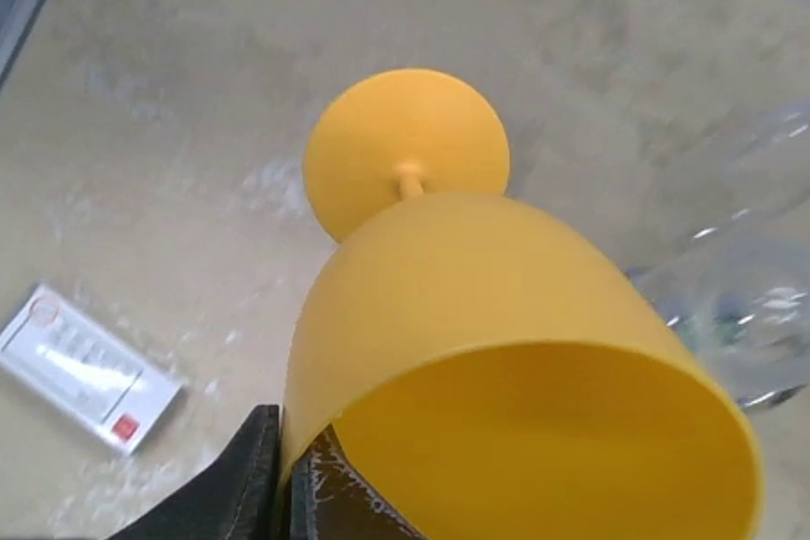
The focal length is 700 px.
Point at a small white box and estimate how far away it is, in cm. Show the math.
Pixel: (87, 371)
Opposite edges: (15, 319), (155, 422)
Span in pixels = sqrt((155 - 15)^2 + (422 - 319)^2) = 174 px
Actual span ≈ 11.1 cm
Distance from the camera = focal length * actual span / span in pixels = 700 * 11.1 / 174 = 44.7 cm
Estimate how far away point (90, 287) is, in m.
0.488
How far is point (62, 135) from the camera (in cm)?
50.6
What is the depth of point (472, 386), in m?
0.179
